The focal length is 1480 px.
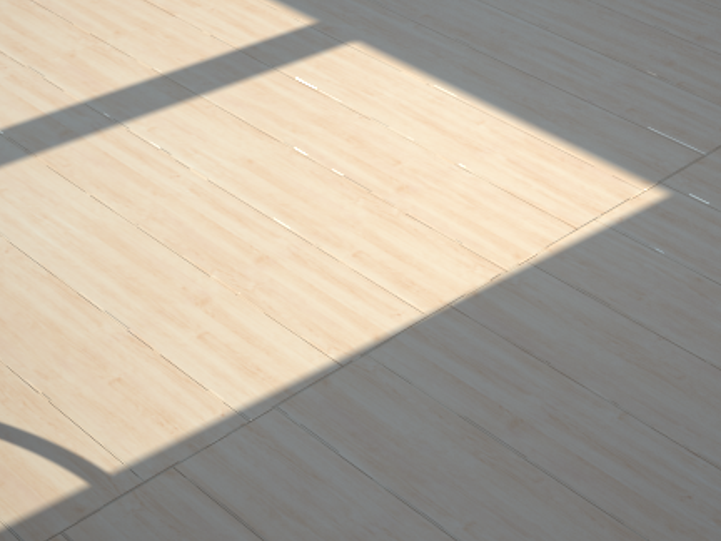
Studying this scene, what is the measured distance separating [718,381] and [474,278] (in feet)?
2.11

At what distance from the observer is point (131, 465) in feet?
9.77

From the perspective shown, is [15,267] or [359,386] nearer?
[359,386]

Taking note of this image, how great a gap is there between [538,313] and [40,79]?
1764 millimetres

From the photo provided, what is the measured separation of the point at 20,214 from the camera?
375cm

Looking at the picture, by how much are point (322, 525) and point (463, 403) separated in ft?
1.43

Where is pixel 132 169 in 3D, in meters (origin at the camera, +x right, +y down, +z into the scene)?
(-0.58, -0.26, 3.90)

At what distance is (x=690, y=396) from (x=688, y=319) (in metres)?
0.27

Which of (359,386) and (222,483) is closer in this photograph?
(222,483)

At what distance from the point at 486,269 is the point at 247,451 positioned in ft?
2.58

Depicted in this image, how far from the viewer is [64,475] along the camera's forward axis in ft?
9.73

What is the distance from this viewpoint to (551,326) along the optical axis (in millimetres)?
3269

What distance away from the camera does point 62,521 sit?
2859 millimetres

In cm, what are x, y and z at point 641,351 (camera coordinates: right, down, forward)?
(61, 18, 318)

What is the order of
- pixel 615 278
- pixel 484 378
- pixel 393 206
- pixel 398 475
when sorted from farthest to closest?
pixel 393 206 → pixel 615 278 → pixel 484 378 → pixel 398 475

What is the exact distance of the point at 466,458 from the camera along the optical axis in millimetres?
2934

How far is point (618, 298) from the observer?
132 inches

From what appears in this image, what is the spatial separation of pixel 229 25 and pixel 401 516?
2.18 m

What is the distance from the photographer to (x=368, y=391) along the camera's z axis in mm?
3121

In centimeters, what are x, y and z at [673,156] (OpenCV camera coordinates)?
(82, -30, 384)

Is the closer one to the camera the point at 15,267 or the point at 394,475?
the point at 394,475

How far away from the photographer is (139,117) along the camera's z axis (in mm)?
4125

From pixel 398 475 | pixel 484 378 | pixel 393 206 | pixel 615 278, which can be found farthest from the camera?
pixel 393 206
